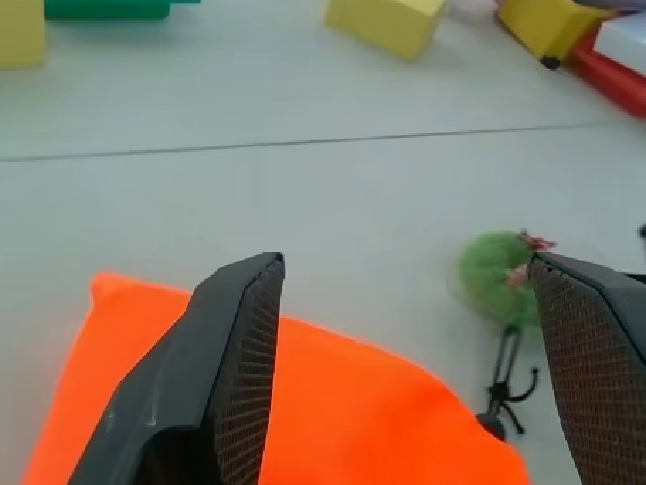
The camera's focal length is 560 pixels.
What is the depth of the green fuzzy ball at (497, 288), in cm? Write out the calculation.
True size ≈ 5.2 cm
Endpoints: (492, 232), (501, 323)
Size in the image = √((501 − 492)² + (323 − 232)²) = 91 px
Distance from the camera = focal length × true size ÷ size in the image = 560 × 5.2 ÷ 91 = 32.0 cm
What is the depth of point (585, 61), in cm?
67.9
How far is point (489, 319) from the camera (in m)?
0.300
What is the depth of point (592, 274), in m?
0.085
